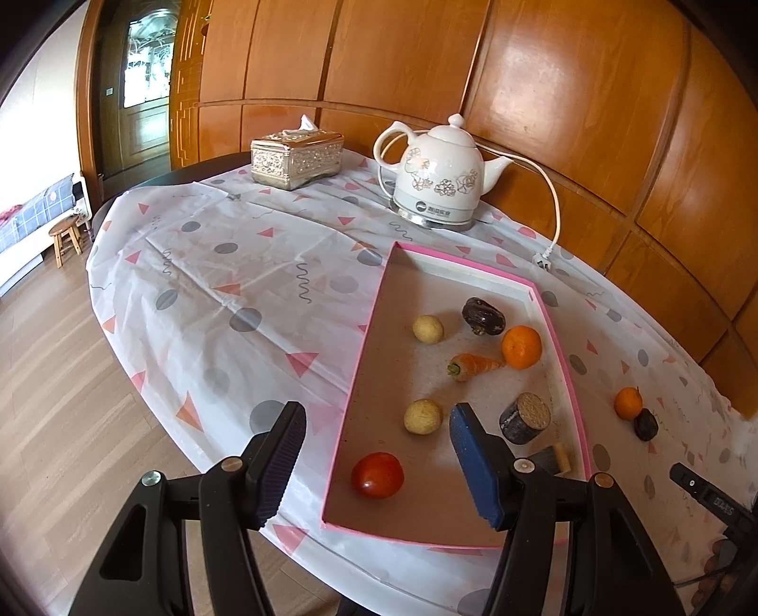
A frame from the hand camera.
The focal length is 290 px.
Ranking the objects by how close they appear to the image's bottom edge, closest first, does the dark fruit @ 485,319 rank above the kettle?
Yes
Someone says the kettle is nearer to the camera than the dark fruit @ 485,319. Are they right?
No
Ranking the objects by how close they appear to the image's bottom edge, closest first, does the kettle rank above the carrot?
No
